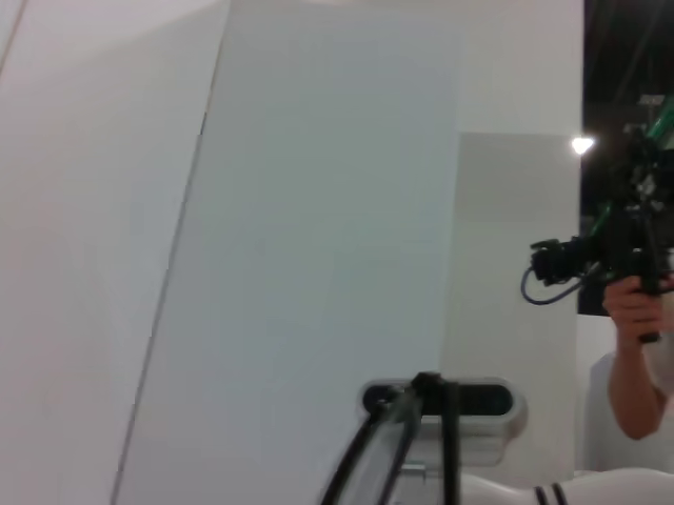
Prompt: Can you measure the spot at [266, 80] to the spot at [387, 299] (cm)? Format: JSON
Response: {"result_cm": 41.1}

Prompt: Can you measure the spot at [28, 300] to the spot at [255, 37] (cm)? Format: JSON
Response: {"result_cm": 61.4}

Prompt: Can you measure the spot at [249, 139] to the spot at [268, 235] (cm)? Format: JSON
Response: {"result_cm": 16.6}

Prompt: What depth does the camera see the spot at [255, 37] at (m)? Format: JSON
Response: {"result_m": 1.055}

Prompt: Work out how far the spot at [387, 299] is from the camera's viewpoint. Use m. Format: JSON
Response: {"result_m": 0.872}

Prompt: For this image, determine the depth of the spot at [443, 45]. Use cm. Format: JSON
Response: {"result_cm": 103.3}

